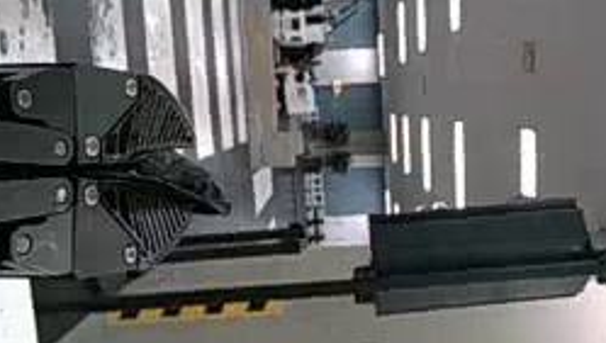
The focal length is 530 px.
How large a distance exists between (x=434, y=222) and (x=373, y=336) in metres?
0.885

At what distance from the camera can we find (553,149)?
3.627 m

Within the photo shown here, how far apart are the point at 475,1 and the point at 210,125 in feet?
9.752

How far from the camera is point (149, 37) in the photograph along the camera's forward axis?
3.147 meters

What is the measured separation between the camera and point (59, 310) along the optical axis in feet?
5.277

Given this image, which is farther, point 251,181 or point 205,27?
point 251,181

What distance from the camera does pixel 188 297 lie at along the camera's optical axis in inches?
64.17

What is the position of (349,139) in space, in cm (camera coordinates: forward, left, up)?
(1054.1, -94.7, 63.7)

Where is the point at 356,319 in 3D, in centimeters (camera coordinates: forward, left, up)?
(232.6, -24.1, -65.9)

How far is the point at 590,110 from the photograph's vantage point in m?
3.066

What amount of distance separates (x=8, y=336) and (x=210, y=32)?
4.378 m

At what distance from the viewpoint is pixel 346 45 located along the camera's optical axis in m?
10.257

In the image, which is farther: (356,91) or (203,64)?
(356,91)

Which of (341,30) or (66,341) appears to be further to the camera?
(341,30)

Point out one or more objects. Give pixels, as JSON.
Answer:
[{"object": "dark glossy packet", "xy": [200, 183]}]

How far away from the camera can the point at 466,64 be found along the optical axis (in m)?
5.711

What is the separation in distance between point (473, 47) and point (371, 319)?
3.941 meters

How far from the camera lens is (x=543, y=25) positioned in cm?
364.4
